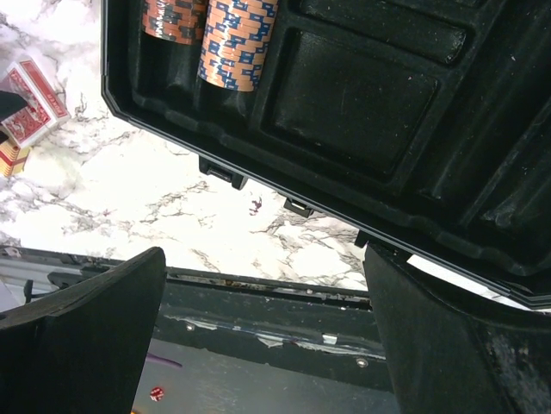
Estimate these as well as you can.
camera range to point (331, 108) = 22.5 centimeters
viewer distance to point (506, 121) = 18.8 centimeters
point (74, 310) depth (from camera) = 8.2 centimeters
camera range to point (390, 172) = 22.5 centimeters
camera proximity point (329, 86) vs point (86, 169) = point (329, 86)
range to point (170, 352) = 54.2 centimeters
